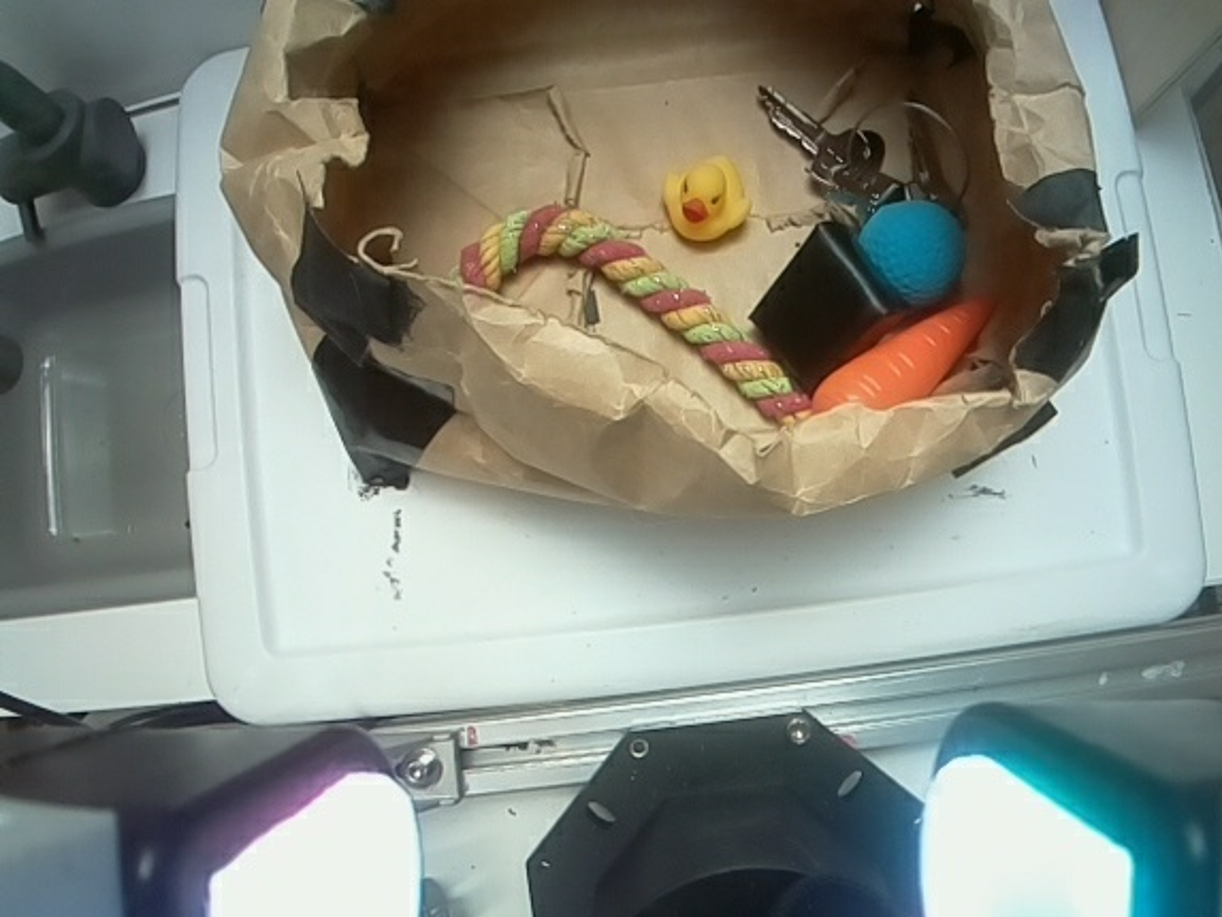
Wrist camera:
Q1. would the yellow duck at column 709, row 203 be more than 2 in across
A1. no

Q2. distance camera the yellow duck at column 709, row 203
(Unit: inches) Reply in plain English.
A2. The estimated depth of the yellow duck at column 709, row 203 from the camera is 10.4 in.

